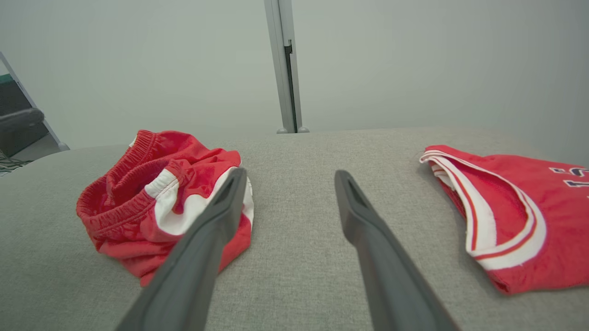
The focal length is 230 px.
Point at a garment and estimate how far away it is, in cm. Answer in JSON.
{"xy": [141, 203], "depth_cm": 18.4}
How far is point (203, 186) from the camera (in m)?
0.218
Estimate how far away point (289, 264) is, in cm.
20.1
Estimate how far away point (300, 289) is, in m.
0.183
